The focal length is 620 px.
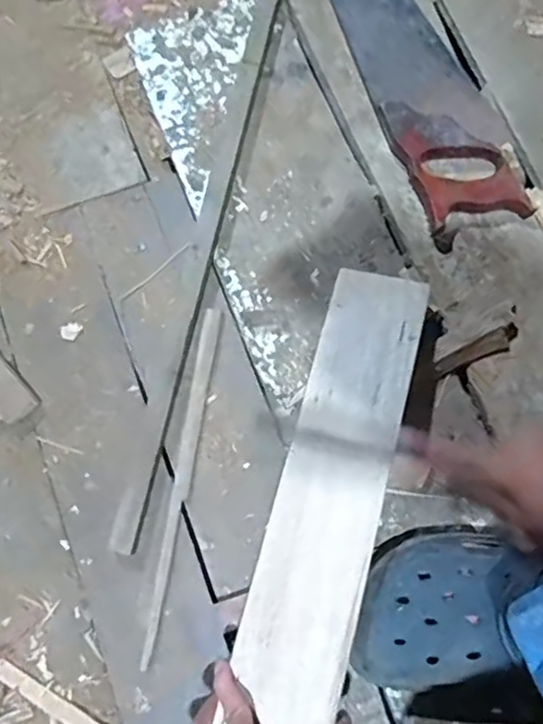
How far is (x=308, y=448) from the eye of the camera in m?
0.508

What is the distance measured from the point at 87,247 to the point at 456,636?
0.485 m

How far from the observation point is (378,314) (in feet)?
1.817

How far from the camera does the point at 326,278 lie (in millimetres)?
610

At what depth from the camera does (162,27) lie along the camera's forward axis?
693 millimetres

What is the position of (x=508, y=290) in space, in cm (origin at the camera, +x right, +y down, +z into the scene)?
(22.9, -6.9, 60.0)

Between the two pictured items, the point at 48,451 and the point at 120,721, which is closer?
the point at 120,721

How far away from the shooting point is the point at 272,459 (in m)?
0.570

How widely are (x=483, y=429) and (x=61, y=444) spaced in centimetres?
39.1

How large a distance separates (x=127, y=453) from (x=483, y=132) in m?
0.472

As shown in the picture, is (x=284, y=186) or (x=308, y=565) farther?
(x=284, y=186)

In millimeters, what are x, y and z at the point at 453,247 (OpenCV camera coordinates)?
(180, -112, 613)

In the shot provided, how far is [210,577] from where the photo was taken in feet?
1.784

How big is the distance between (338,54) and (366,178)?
0.494 ft

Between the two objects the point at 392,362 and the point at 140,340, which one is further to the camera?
the point at 140,340

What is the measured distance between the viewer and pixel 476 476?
0.458 m

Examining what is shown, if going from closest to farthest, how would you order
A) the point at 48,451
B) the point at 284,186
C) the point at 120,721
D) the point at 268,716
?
the point at 268,716 < the point at 120,721 < the point at 48,451 < the point at 284,186

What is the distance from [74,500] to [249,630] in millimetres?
207

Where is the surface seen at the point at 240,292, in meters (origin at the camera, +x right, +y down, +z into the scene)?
(-0.030, -0.068, 0.611)

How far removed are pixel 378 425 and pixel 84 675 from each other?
329mm

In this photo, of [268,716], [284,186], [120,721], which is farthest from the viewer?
[284,186]

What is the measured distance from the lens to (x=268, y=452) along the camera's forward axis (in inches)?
22.51

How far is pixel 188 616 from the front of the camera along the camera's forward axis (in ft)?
1.746
